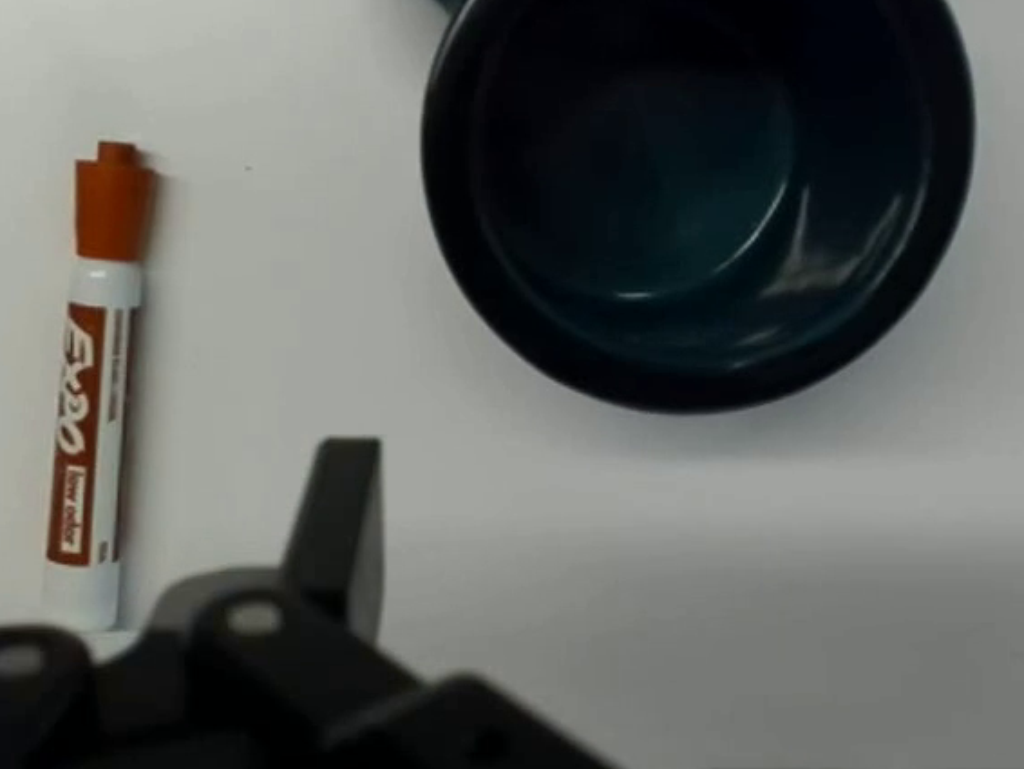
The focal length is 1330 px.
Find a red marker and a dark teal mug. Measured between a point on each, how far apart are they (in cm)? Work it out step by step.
Red marker: pixel (107, 181), depth ≈ 31.2 cm
Dark teal mug: pixel (702, 82), depth ≈ 31.7 cm
Gap in the image plane ≈ 14.3 cm
Depth gap = 31.7 - 31.2 = 0.5 cm
Straight-line distance = sqrt(gap in the image plane^2 + depth gap^2) = sqrt(14.3^2 + 0.5^2) = 14.3 cm
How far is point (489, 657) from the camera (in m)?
0.347
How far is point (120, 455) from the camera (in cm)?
32.5
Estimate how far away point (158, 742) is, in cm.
11.2
